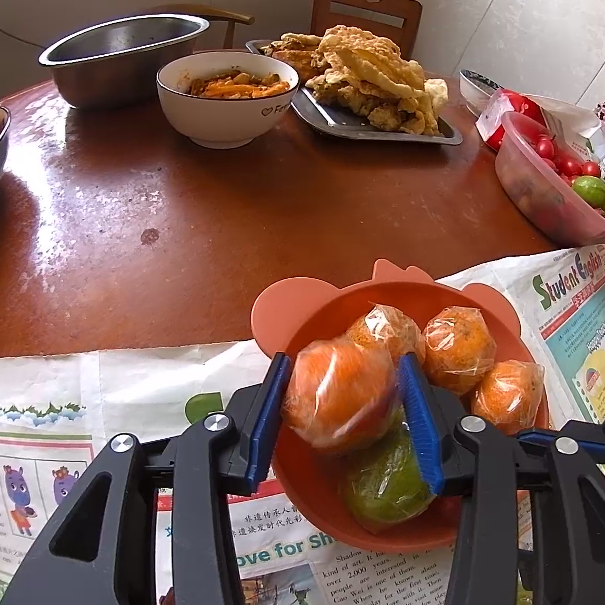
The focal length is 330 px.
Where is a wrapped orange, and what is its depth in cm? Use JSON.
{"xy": [338, 401], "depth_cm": 9.8}
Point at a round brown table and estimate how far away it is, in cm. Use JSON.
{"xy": [185, 211], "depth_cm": 18.8}
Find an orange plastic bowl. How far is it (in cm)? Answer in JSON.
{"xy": [290, 311], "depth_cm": 14.3}
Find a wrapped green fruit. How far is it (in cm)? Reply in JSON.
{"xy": [386, 485], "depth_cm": 9.9}
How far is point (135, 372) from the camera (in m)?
0.12
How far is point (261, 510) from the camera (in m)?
0.11
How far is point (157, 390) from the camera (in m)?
0.12
